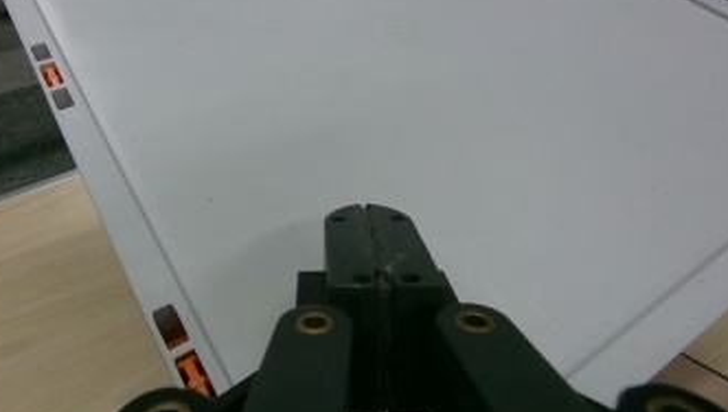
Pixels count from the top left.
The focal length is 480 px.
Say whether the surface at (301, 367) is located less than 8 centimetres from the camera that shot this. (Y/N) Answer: Y.
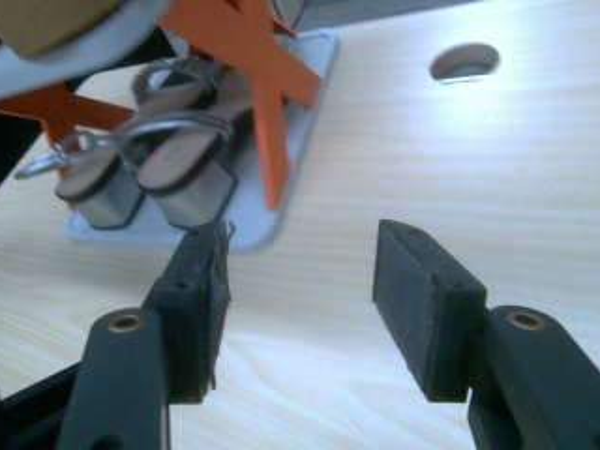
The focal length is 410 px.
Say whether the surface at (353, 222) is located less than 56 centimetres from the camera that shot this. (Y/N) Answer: Y.
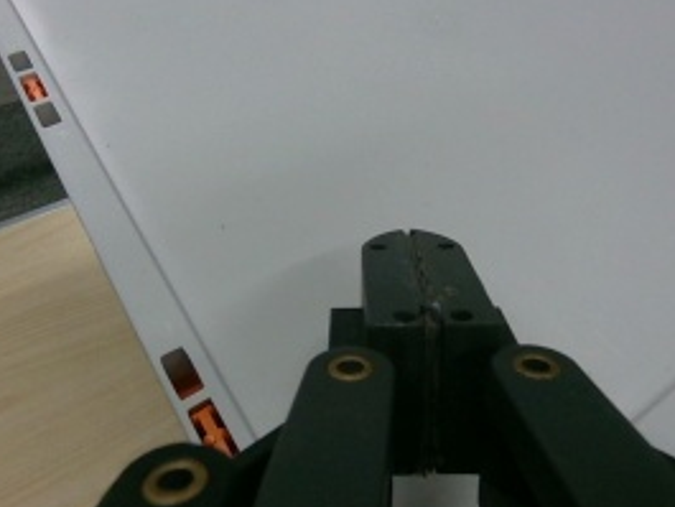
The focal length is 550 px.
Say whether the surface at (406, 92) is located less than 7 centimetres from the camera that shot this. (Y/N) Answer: N.
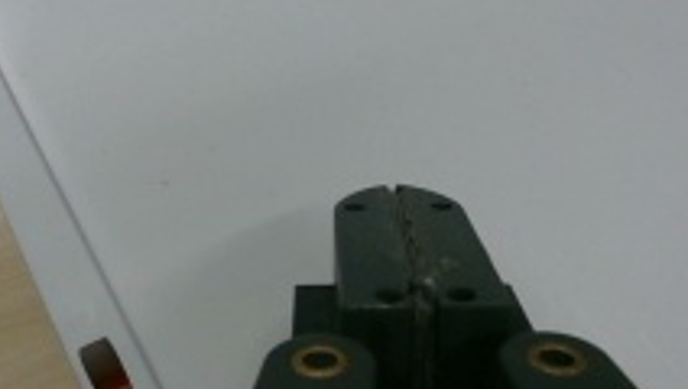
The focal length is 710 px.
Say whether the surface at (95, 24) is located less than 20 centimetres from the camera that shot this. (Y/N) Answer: Y.
